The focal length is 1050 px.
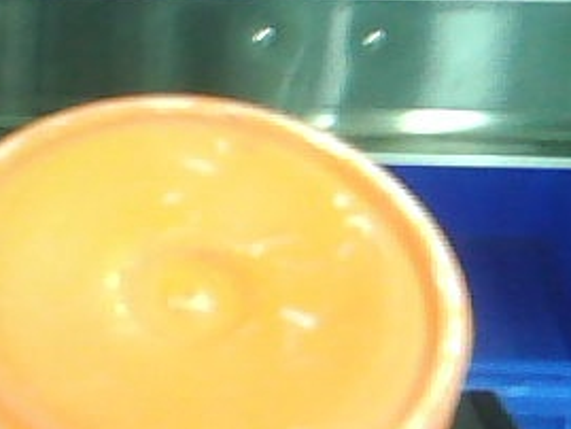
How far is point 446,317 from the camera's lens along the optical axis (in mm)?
89

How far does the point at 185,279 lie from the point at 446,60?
1.492ft

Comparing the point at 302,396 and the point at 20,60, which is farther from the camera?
the point at 20,60

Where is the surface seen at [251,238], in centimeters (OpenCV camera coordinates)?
(-0.3, 0.2, 9.1)

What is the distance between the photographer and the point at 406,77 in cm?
53.4

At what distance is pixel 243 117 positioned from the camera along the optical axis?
0.101 metres

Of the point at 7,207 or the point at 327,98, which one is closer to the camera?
the point at 7,207

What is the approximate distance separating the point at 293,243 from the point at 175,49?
0.424 m

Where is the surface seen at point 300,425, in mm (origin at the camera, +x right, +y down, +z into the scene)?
(1, 16, 79)

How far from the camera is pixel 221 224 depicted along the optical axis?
91 millimetres

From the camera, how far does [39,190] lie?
91 millimetres

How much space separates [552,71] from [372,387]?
1.551 feet

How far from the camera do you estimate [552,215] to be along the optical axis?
1093 mm

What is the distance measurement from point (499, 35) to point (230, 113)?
43.1cm

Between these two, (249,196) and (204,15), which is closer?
(249,196)

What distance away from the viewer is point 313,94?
535 mm

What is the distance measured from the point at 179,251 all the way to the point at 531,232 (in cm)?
108.0

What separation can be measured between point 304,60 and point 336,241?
43.5cm

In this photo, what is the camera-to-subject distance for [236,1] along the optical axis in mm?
486

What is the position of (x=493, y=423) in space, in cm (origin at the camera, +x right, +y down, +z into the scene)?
(1.9, 2.0, 10.5)

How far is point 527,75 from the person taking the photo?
53.1cm
